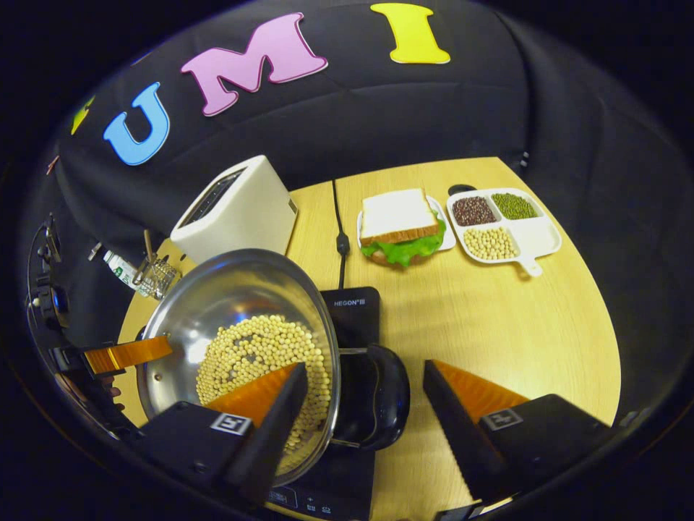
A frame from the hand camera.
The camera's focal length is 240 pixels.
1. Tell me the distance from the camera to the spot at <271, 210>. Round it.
37 cm
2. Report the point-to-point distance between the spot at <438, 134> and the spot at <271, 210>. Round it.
50 cm
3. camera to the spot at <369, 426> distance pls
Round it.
15 cm
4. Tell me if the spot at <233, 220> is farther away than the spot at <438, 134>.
no
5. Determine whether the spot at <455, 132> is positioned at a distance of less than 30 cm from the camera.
no
